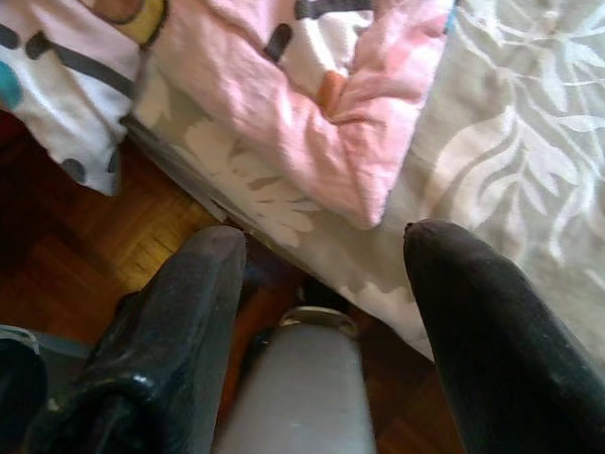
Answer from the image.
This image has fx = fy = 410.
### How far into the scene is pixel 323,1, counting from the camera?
204 millimeters

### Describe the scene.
Two dark gripper fingers point toward the edge of a bed or similar surface covered in leaf-patterned fabric. A folded, padded cloth with a printed design lies on top, and a wooden floor shows below.

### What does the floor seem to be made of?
Wood, probably parquet

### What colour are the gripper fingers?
The gripper fingers are black.

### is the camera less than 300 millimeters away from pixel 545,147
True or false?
true

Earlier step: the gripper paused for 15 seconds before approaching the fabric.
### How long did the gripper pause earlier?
It paused for 15 seconds.

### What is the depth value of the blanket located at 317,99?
210 millimeters

